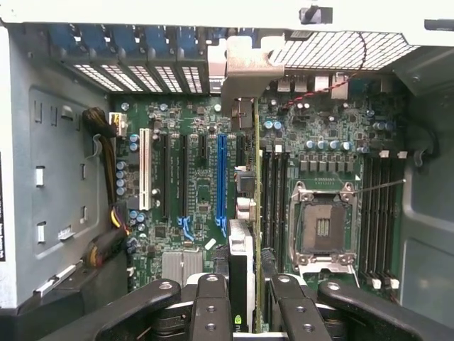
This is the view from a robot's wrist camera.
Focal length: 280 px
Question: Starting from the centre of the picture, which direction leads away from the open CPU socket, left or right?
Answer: left

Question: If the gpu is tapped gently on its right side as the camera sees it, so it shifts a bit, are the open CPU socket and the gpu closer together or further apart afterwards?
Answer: further apart

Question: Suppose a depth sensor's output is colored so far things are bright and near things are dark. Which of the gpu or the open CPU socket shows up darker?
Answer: the gpu

